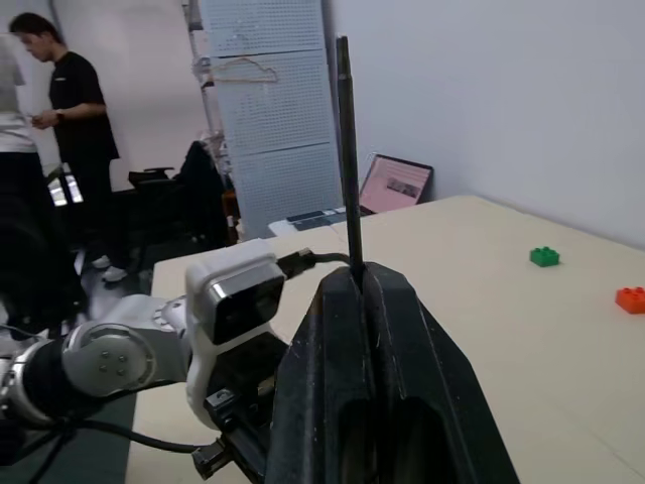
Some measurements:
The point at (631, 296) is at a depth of 18.7 in.
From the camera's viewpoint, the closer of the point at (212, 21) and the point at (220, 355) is the point at (220, 355).
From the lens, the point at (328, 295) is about 3.1 in away.
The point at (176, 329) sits 11.0 in from the camera.
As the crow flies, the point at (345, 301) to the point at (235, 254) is 5.7 in.
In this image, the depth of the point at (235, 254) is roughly 8.4 in.
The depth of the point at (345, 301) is 3.0 in.
